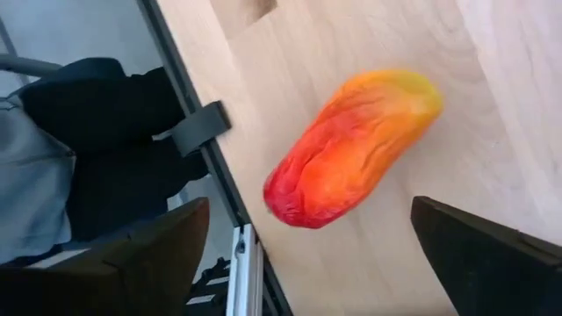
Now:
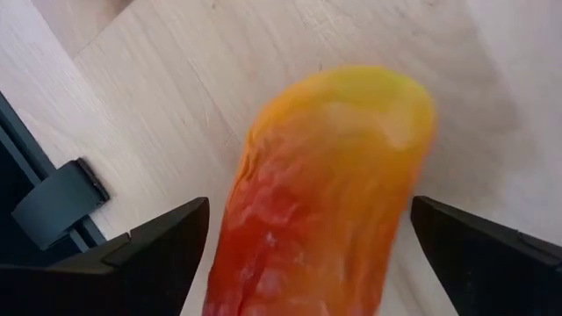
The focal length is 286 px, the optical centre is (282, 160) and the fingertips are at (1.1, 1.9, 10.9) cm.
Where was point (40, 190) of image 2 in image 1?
[188, 119]
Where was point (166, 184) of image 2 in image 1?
[268, 122]
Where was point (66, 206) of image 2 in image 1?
[203, 130]
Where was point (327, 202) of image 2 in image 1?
[370, 127]
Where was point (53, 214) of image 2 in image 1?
[194, 134]
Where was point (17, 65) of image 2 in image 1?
[194, 41]
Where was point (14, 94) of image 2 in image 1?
[188, 58]
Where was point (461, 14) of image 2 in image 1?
[467, 40]
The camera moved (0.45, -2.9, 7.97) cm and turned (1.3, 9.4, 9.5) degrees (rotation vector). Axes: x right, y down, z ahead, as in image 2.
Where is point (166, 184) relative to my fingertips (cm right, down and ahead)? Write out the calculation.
Same point in image 1: (268, 122)
Lens distortion: small
Corrected for the turn = (268, 122) rotated by (-1.3, -9.4, -9.5) degrees = (215, 135)
Shift in x = 215 - 166 = 49 px
Pixels from centre = 215 - 282 = -67 px
Depth = (focal length * move right - pixels from centre * move ahead) / shift = (286 * 0.45 - (-67) * 7.97) / 49 = (128.7 - (-533.99)) / 49 = 662.69 / 49 = 13.5 cm
Right of the camera = (x - centre x) * depth / focal length = (166 - 282) * 13.5 / 286 = -5.5 cm
Down from the camera = (y - centre y) * depth / focal length = (184 - 160) * 13.5 / 286 = 1.1 cm
From the fingertips = (right, down, depth) - fingertips = (-5.5, 1.1, 13.5) - (1.1, 1.9, 10.9) = (-6.6, -0.8, 2.6) cm
Is that point where the fingertips would close? no
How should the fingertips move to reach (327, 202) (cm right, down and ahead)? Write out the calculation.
Same point in image 1: (370, 127)
Lens distortion: small
Corrected for the turn = (370, 127) rotated by (-1.3, -9.4, -9.5) degrees = (315, 125)
Shift in y = 125 - 202 = -77 px
Pixels from centre = 125 - 160 = -35 px
Depth = (focal length * move down - pixels from centre * move ahead) / shift = (286 * (-2.9) - (-35) * 7.97) / (-77) = (-829.4 - (-278.95)) / (-77) = -550.45 / (-77) = 7.1 cm
Right of the camera = (x - centre x) * depth / focal length = (327 - 282) * 7.1 / 286 = 1.1 cm
Down from the camera = (y - centre y) * depth / focal length = (202 - 160) * 7.1 / 286 = 1.0 cm
From the fingertips = (right, down, depth) - fingertips = (1.1, 1.0, 7.1) - (1.1, 1.9, 10.9) = (0.0, -0.9, -3.8) cm
Is that point where the fingertips would close? no
